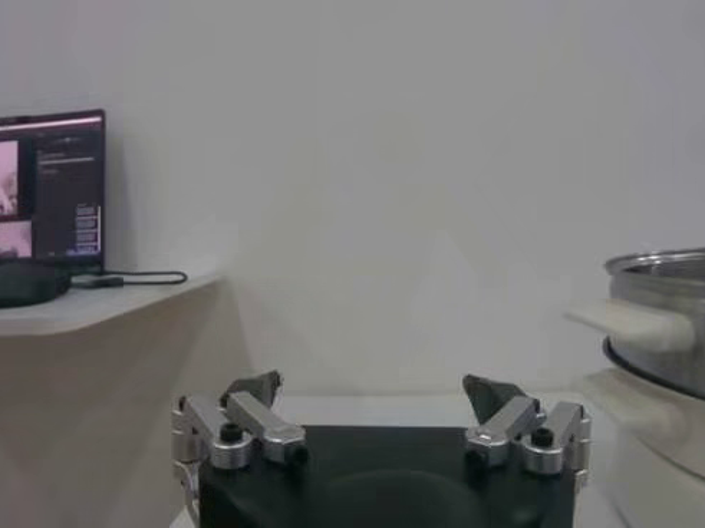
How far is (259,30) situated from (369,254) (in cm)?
37.6

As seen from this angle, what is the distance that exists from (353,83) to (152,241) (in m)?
0.40

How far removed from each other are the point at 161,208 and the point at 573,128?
2.059ft

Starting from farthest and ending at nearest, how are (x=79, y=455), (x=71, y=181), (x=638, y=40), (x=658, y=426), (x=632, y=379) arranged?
(x=79, y=455) → (x=71, y=181) → (x=638, y=40) → (x=632, y=379) → (x=658, y=426)

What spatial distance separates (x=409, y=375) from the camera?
27.92 inches

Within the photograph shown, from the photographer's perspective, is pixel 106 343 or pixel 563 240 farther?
pixel 106 343

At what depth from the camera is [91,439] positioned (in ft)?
2.62

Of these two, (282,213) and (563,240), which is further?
(282,213)

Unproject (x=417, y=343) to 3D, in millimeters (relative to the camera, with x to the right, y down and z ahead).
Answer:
(96, 119, 704)

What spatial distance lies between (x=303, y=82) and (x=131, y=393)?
0.57 meters

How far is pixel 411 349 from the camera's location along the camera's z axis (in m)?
0.71

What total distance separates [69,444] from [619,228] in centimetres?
94.1

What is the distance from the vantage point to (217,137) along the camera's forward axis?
2.393 feet

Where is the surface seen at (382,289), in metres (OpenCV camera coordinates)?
(0.045, 0.038, 0.706)

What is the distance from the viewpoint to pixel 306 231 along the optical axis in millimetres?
718

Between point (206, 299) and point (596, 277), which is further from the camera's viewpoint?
point (206, 299)

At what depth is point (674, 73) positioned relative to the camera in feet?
2.07

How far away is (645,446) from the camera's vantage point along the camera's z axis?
0.34 metres

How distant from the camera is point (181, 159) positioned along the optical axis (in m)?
0.74

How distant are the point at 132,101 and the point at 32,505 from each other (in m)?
0.72

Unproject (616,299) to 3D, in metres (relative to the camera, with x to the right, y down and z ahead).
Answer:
(0.202, 0.027, 0.358)

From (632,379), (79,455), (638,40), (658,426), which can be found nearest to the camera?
(658,426)

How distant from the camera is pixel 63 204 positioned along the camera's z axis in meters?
0.73
